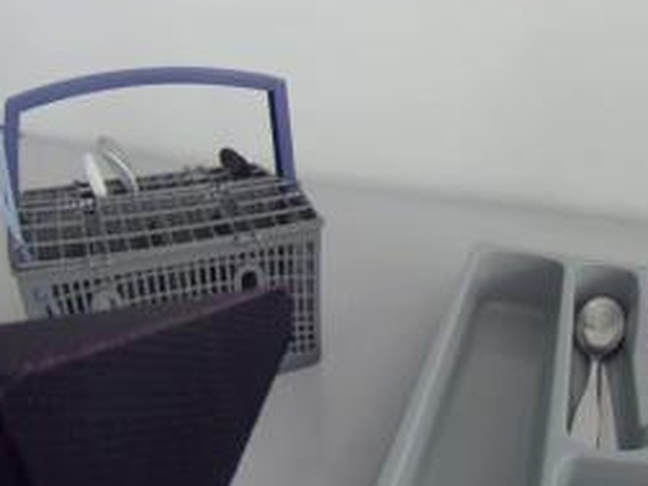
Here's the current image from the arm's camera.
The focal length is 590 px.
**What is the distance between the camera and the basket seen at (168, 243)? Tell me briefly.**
369 mm from the camera.

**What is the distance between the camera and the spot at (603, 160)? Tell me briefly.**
704 mm from the camera.

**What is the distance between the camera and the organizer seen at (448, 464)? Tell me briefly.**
348 mm from the camera.

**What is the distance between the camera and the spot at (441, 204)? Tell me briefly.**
764 mm from the camera.

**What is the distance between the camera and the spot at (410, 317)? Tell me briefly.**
514 mm from the camera.

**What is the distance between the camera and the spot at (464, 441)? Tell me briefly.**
367 mm from the camera.

